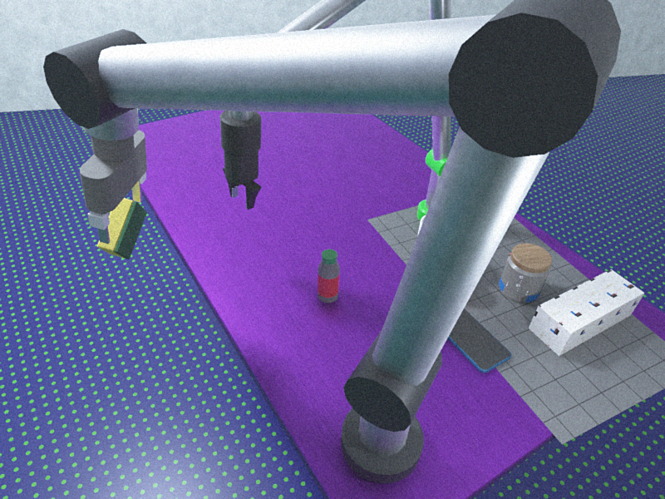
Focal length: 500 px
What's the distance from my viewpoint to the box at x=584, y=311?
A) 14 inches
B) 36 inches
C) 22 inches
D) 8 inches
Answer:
B) 36 inches
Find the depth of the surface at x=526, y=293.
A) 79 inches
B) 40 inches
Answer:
B) 40 inches
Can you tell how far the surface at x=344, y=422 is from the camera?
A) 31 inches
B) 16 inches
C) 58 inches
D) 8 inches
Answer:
A) 31 inches
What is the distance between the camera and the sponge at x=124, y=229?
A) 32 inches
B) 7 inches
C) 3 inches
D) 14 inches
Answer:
A) 32 inches
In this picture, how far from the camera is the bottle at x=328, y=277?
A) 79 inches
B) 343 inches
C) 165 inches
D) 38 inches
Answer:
D) 38 inches
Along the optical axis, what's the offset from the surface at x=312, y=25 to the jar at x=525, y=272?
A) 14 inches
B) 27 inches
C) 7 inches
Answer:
C) 7 inches
